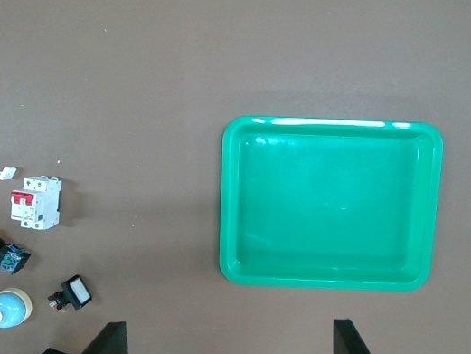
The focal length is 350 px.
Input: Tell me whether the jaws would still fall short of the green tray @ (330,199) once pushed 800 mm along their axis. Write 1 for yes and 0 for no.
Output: 0
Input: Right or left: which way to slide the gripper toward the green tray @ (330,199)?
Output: Right
